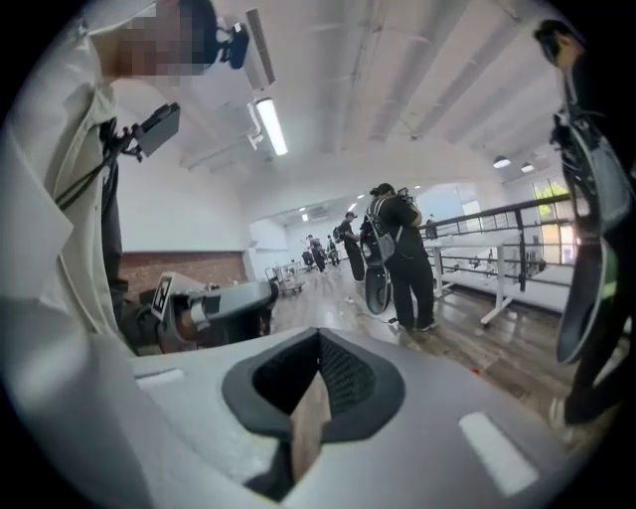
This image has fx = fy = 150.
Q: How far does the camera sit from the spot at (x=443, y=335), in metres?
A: Depth: 1.05 m.
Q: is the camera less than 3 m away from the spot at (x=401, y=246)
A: Yep
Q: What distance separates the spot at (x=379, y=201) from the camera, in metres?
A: The spot at (x=379, y=201) sits about 1.31 m away.
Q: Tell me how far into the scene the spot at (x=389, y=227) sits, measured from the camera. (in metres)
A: 1.26 m or so.
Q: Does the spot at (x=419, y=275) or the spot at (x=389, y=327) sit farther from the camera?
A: My answer is the spot at (x=389, y=327).
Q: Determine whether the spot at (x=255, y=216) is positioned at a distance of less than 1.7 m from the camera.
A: Nope
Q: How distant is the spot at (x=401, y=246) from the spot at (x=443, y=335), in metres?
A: Somewhere around 0.95 m.
